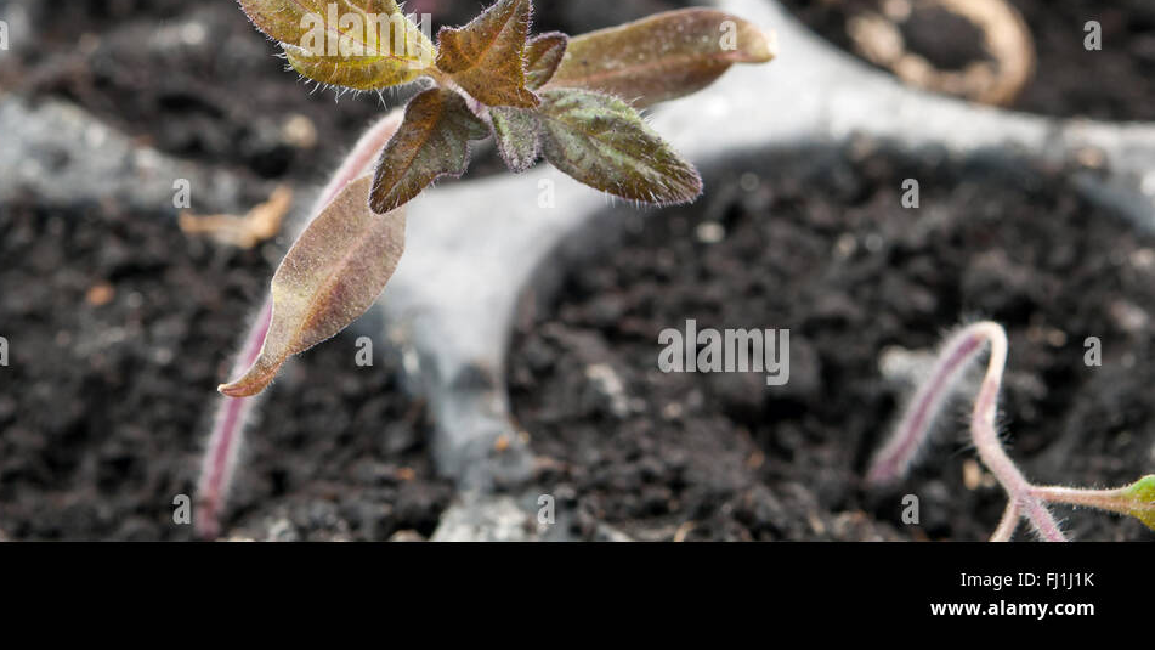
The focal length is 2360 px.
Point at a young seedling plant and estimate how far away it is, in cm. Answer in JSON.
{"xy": [445, 133], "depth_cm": 13.1}
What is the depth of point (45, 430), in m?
0.162
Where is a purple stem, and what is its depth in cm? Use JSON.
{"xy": [253, 348], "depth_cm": 14.4}
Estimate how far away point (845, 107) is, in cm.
18.2
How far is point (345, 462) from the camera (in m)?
0.159
